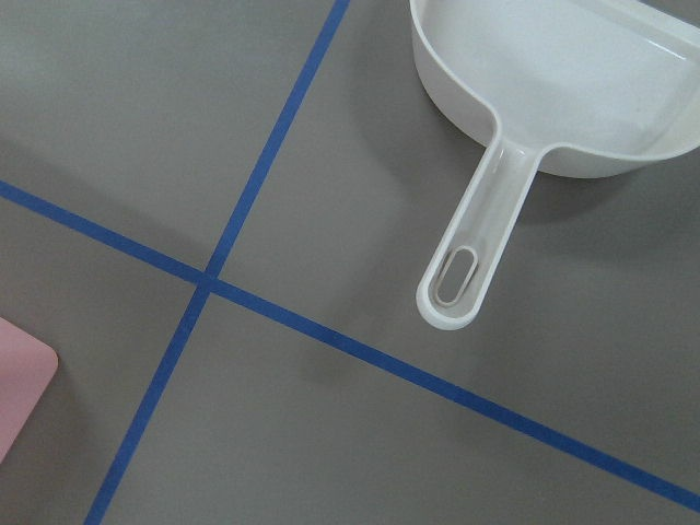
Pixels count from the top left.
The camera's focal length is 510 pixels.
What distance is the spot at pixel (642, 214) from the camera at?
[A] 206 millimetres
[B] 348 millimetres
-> B
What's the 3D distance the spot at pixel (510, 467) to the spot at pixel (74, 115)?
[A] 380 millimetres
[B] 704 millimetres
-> A
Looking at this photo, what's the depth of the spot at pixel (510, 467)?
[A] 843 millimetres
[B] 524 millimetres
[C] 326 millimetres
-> C
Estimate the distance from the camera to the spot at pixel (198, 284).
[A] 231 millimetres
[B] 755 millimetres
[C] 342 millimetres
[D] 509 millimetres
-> C
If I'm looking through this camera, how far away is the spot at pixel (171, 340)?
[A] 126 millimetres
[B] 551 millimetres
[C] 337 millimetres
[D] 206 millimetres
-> C
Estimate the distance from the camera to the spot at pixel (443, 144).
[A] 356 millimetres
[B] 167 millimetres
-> A
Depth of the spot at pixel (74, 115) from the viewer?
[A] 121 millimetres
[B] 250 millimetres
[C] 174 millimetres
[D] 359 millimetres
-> D
